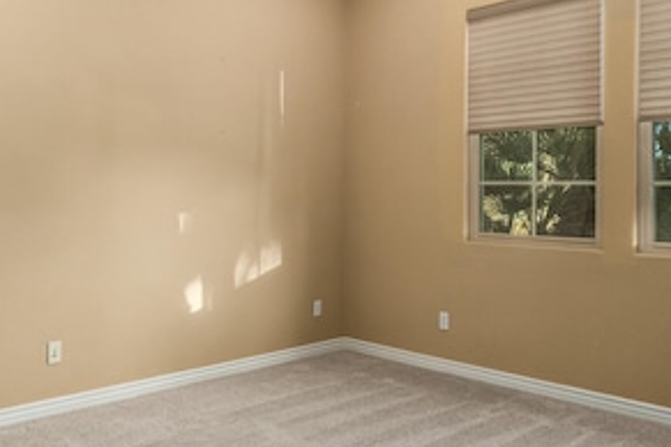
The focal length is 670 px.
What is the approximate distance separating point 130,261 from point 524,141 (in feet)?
8.37

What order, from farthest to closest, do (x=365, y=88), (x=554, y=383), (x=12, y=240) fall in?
(x=365, y=88)
(x=554, y=383)
(x=12, y=240)

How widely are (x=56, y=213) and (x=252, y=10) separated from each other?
1.94 m

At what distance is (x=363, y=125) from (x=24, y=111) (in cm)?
246

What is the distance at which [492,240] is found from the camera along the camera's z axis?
4425 mm

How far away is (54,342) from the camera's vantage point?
363 cm

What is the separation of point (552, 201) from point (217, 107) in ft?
7.23

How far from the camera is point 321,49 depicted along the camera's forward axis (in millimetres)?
5016

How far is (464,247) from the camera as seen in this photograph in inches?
177

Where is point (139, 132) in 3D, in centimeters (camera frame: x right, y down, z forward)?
(-118, -55, 397)

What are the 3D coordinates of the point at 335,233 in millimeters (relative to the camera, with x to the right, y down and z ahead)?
(-10, 71, 5188)

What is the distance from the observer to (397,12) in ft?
15.9

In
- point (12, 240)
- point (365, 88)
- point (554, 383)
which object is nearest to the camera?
point (12, 240)

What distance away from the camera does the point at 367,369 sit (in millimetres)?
4631

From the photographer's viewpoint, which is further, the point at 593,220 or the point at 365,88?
the point at 365,88

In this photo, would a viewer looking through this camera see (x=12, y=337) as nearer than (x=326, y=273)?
Yes

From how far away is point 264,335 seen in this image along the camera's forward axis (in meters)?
4.72

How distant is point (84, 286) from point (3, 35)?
4.62 feet

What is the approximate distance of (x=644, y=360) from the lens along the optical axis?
12.2ft

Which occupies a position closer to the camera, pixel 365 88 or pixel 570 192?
pixel 570 192

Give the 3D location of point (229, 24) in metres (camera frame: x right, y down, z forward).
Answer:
(-0.71, -1.34, 4.41)

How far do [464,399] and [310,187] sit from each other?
1.87 metres

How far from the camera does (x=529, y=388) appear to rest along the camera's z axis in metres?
4.17
